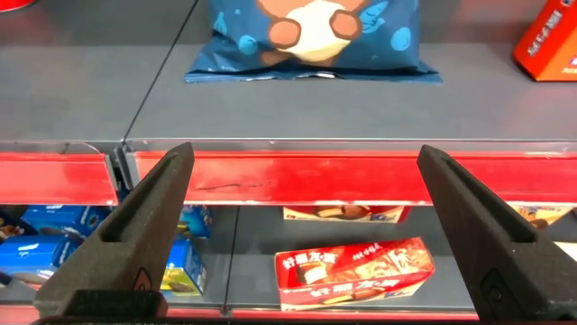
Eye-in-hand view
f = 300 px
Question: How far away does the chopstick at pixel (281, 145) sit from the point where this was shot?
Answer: This photo doesn't show any chopstick.

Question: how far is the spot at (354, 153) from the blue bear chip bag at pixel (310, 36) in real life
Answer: about 9.3 cm

